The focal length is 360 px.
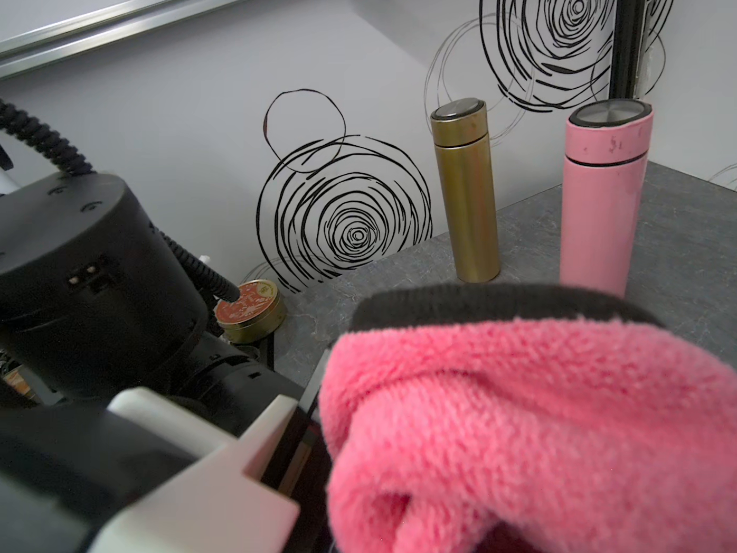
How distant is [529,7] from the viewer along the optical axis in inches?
21.07

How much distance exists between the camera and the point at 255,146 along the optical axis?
0.556m

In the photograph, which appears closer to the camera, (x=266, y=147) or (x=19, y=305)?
(x=19, y=305)

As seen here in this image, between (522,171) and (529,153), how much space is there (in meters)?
0.034

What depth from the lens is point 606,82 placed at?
24.19 inches

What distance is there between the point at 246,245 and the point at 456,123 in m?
0.408

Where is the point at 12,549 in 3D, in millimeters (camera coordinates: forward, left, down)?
(49, 44, 32)

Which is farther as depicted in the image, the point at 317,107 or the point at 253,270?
the point at 253,270

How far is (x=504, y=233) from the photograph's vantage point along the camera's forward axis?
0.562 m

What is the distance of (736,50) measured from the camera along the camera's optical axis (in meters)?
0.451

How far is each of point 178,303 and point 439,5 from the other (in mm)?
557

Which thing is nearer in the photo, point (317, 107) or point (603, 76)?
point (317, 107)

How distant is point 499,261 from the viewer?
1.603 feet

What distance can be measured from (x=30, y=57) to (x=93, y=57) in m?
0.057

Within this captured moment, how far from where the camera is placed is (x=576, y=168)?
0.287 metres

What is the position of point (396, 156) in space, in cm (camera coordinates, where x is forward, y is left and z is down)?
(60.8, -5.0, -19.3)

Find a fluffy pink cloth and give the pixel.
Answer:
(564, 429)

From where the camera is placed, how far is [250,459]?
3.08 inches
